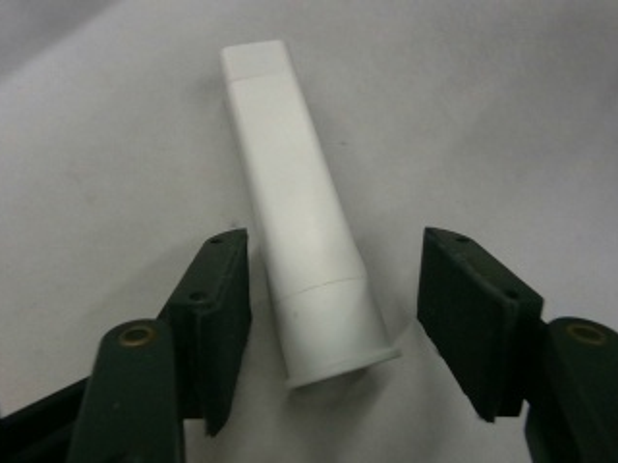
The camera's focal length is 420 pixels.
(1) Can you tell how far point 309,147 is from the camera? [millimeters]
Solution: roughly 104 mm
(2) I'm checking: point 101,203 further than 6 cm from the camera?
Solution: yes
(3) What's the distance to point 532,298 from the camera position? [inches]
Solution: roughly 2.6 in
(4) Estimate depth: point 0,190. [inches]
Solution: roughly 4.4 in
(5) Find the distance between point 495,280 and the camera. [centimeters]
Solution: roughly 7.2 cm
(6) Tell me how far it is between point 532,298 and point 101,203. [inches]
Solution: roughly 4.2 in
